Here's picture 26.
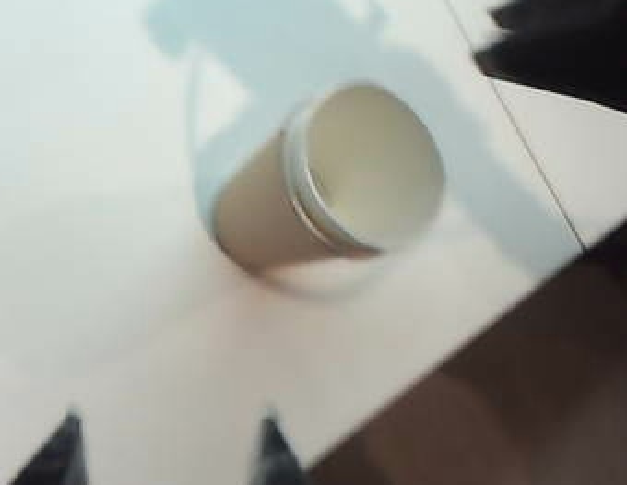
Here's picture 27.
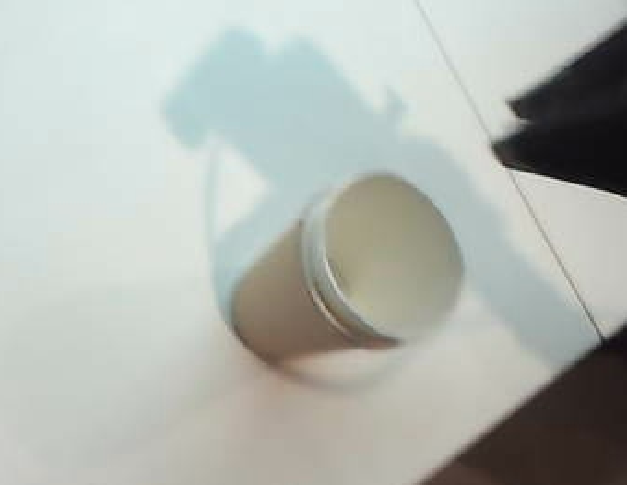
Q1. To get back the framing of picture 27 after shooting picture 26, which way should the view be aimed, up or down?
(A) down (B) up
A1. B

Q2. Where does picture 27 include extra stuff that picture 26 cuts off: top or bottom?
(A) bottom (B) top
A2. B

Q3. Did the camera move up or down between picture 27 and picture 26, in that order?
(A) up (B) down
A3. B

